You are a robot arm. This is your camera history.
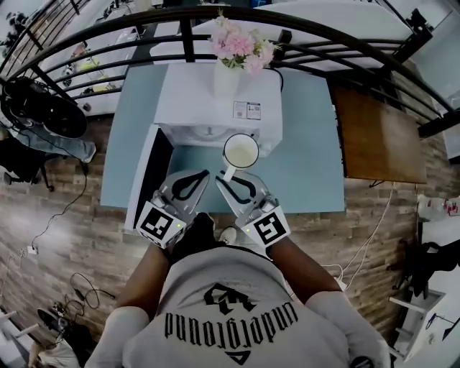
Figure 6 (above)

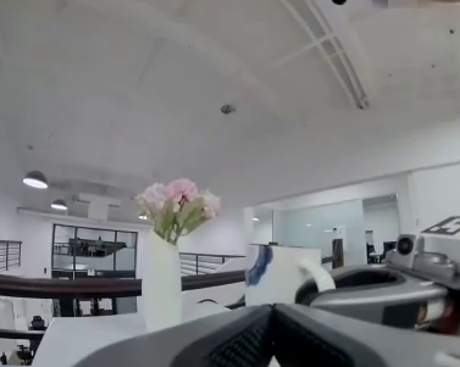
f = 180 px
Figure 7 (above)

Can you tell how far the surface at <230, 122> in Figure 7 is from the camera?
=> The camera is 3.69 metres from the surface at <230, 122> in Figure 7.
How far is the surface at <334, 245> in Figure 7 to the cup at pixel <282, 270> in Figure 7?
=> Around 2.91 metres.
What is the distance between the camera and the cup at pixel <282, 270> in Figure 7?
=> Looks like 0.13 metres.
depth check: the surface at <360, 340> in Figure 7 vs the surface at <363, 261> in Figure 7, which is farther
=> The surface at <363, 261> in Figure 7 is farther.
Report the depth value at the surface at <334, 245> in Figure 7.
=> Approximately 2.42 metres.
